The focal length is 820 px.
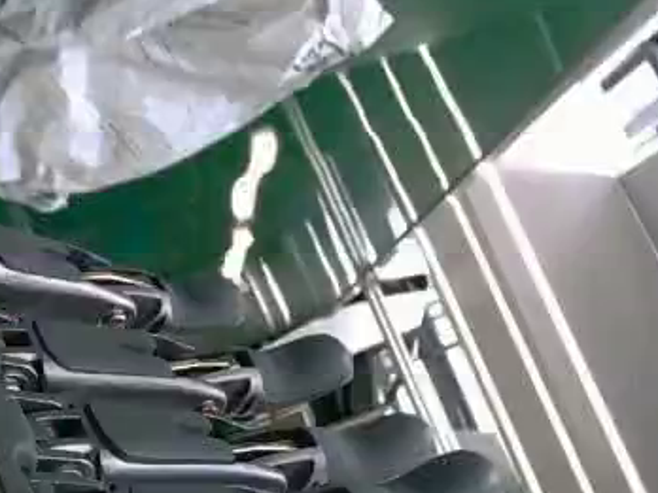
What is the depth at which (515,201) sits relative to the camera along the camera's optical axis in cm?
353.3

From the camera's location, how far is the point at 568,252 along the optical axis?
3.52 m

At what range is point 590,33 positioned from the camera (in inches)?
37.01

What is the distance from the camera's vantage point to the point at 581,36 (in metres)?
0.95

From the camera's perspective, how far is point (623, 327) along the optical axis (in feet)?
11.43

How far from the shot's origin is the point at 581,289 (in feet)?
11.50

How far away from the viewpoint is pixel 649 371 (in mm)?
3463

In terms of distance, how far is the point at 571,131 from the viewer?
11.673 feet

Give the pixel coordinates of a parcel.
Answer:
(129, 50)

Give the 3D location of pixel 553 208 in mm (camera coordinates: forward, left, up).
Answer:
(3528, -959, 166)
